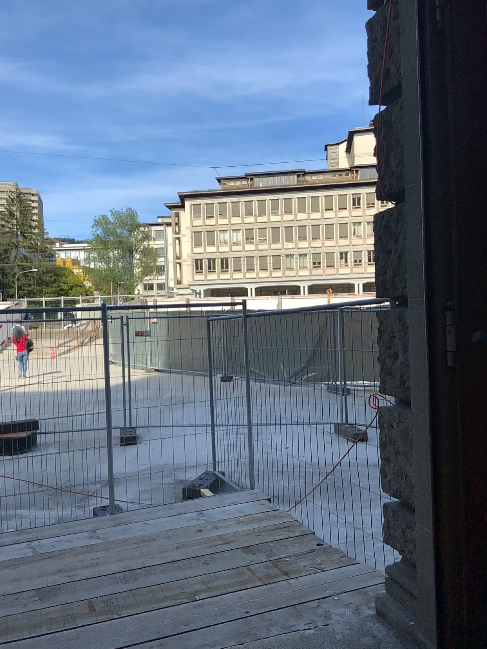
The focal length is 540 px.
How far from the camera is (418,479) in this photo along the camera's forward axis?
246cm

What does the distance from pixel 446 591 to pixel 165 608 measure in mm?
1645

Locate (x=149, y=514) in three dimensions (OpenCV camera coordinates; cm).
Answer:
(-78, 166, 454)

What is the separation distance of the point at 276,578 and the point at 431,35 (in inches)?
116

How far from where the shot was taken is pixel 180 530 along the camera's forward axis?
13.4 feet

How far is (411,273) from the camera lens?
245 centimetres

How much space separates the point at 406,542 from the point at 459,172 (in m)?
1.74

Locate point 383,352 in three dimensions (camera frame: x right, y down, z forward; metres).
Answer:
(0.74, 0.18, 2.85)

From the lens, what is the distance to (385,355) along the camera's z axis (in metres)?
2.82

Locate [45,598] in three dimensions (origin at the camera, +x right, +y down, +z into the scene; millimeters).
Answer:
(-1135, 1620, 3123)

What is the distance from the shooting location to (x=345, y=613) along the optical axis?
285 cm

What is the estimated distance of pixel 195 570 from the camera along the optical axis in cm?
339

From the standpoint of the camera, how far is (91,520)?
4438 mm

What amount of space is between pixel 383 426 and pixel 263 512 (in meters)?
1.92

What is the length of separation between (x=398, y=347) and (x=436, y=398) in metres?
0.71

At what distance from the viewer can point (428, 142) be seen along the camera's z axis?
6.53 ft

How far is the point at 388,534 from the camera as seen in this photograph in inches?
113
